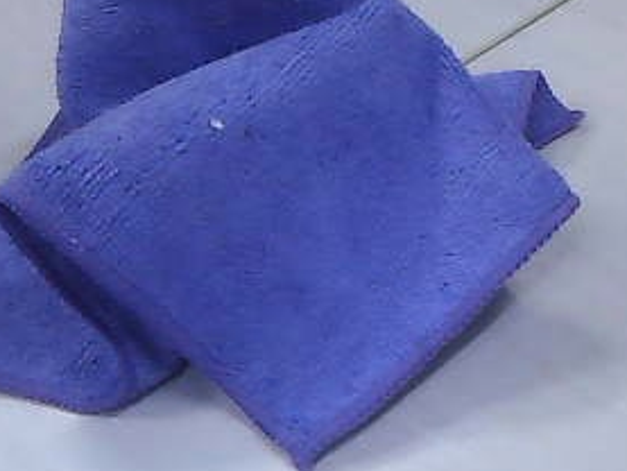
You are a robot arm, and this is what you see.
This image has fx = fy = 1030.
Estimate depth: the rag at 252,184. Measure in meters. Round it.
0.29m
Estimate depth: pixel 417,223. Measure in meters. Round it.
0.30m
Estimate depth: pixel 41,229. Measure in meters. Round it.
0.28m
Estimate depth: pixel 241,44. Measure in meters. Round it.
0.33m
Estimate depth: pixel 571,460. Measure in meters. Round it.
0.29m
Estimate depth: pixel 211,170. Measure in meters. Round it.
0.28m
